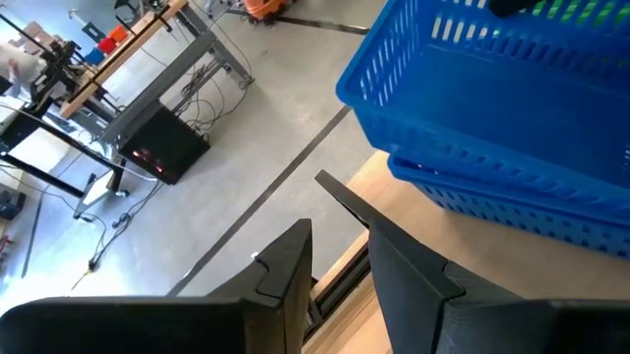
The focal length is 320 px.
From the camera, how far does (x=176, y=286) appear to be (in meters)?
1.920

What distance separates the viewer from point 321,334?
1.228ft

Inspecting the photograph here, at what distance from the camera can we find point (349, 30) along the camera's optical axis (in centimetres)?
250.0

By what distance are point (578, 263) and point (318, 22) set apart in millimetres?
2992

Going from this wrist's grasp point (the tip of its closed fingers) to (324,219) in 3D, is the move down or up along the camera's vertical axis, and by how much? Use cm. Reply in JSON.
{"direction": "down", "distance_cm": 18.2}

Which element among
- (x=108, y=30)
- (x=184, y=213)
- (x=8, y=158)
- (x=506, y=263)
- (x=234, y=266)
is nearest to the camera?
(x=506, y=263)

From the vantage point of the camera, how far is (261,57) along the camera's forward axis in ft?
10.048

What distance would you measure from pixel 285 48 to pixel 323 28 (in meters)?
0.392

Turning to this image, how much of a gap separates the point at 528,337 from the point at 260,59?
129.14 inches

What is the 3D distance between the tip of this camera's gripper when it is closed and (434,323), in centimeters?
5.0

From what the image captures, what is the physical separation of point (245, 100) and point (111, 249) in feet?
5.422

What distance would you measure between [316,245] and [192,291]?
0.838 metres

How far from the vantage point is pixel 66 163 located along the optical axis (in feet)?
12.738

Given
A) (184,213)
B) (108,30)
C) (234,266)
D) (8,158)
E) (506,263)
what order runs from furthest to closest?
(8,158)
(108,30)
(184,213)
(234,266)
(506,263)

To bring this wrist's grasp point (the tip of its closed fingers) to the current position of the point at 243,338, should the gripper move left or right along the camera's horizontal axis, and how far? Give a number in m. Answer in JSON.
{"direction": "left", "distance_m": 0.018}

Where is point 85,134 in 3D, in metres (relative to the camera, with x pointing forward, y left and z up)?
(3.023, 2.224, 0.438)

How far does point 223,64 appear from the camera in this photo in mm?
2831

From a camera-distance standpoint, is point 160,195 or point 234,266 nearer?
point 234,266

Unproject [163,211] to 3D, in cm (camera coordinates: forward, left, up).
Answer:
(247.7, 119.6, -25.1)

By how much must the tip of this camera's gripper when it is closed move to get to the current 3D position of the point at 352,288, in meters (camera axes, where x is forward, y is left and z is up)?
(0.275, -0.033, -0.112)

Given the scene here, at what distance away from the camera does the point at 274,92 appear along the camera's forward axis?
2581 mm

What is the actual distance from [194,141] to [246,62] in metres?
1.073

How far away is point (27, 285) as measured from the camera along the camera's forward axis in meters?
3.031

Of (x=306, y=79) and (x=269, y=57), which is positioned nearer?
(x=306, y=79)

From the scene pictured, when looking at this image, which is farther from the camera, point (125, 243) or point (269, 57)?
point (269, 57)

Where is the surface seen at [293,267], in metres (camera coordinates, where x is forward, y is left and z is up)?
(0.069, 0.005, -0.019)

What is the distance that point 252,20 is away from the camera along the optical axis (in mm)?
3717
